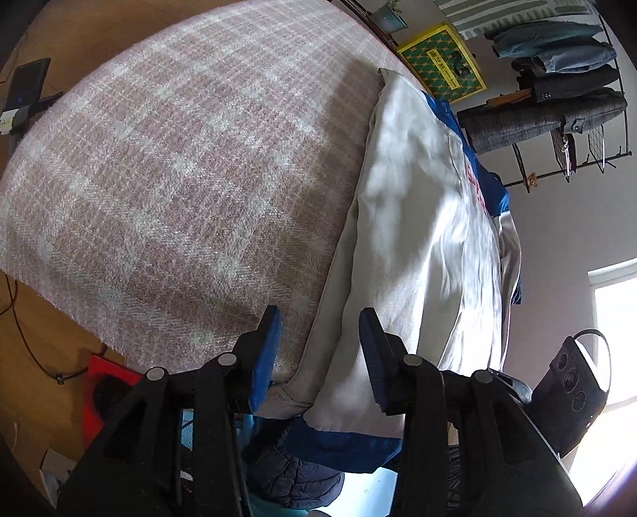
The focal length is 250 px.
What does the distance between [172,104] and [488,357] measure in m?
0.599

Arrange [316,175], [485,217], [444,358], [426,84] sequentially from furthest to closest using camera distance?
[426,84], [485,217], [444,358], [316,175]

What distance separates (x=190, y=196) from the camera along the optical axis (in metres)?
0.121

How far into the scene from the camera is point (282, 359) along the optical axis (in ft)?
0.428

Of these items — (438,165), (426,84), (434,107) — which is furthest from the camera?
(426,84)

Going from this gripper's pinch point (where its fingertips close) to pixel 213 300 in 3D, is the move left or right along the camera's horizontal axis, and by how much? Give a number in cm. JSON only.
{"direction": "left", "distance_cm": 5.4}

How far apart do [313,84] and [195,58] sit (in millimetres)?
118

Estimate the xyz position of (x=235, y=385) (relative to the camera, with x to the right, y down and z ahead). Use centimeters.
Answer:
(-2.7, 4.4, 7.0)

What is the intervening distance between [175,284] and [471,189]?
543 mm

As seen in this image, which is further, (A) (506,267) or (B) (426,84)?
(B) (426,84)

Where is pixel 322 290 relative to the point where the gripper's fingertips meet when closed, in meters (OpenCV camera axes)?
(0.003, -0.010, 0.029)

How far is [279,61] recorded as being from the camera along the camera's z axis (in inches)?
7.27

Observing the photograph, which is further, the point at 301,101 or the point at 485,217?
the point at 485,217

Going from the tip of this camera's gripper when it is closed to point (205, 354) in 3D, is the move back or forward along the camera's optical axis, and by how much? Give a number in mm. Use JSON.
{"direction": "back", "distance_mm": 22}

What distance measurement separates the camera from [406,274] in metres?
0.180

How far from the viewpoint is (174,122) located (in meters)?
0.121

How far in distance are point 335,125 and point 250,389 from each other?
0.216 m

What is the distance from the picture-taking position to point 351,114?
22.6 cm

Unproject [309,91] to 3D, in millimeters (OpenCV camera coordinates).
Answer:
(-9, -152, 197)

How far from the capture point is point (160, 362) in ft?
0.309

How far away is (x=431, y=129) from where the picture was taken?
12.27 inches

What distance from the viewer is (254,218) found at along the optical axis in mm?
141

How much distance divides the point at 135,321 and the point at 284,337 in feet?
0.272

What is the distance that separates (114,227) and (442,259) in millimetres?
267

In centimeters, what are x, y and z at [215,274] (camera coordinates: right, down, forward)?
(-5.4, 1.2, 12.1)

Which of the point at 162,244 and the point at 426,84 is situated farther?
the point at 426,84

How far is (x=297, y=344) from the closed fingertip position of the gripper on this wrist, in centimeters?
2.6
